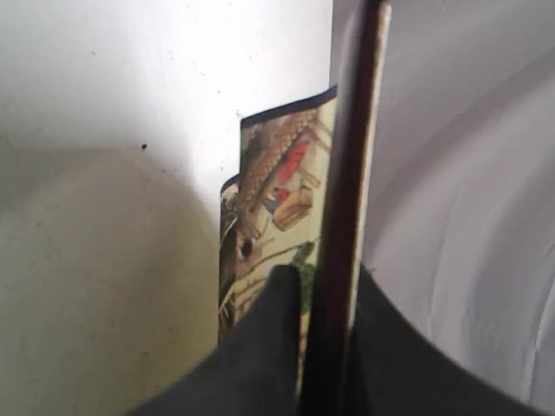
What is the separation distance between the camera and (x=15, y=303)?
135 mm

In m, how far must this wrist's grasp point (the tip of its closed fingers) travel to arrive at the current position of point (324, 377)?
0.033

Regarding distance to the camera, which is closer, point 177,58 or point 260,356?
point 260,356

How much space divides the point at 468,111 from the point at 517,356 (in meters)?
0.682

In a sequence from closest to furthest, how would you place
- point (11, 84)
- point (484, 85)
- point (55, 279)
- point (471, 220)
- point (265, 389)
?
point (265, 389)
point (11, 84)
point (55, 279)
point (484, 85)
point (471, 220)

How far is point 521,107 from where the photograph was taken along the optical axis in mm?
1101

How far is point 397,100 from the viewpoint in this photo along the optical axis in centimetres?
115.6

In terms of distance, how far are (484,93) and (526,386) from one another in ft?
2.660

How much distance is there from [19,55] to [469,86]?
1119 mm

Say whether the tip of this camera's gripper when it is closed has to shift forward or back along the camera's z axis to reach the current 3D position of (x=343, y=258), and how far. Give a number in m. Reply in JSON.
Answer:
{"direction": "back", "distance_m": 0.035}

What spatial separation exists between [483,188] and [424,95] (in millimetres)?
269

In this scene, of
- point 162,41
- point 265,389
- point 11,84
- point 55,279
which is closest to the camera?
point 265,389

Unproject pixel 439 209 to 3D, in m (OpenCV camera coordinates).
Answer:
(0.396, 0.004, 1.260)

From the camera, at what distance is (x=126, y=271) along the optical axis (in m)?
0.178

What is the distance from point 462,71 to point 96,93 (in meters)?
1.082

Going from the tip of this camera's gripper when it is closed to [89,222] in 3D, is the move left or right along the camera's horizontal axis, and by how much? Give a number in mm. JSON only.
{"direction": "left", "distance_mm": 63}

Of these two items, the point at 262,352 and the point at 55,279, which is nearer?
the point at 262,352

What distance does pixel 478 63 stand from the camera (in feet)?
3.541

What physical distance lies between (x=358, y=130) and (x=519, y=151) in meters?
1.194

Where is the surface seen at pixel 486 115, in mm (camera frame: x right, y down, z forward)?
(465, -205, 1129)

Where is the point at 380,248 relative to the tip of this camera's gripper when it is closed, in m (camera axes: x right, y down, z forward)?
(0.258, 0.082, 1.217)

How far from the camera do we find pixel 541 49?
1035 millimetres

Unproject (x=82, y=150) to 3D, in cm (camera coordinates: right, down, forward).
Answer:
(-5.4, -1.6, 14.7)

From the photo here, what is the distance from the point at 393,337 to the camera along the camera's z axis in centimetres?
8.5

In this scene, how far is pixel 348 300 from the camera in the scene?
0.296 feet

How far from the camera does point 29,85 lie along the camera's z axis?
12.6cm

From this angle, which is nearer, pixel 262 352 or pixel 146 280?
pixel 262 352
